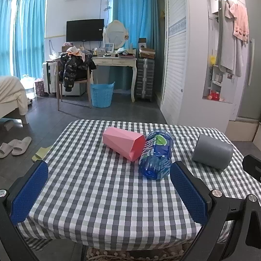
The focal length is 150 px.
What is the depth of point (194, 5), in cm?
80.6
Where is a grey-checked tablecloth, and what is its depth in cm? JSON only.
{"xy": [104, 195], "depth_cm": 24.9}
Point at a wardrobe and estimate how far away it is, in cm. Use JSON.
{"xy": [174, 49], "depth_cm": 141.5}
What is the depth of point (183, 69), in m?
1.166
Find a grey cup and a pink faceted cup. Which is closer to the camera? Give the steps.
Grey cup: at (212, 151), depth: about 28.2 cm
Pink faceted cup: at (122, 143), depth: about 33.6 cm
Depths: 28.2 < 33.6
Closer to the camera: grey cup
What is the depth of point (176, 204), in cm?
22.1
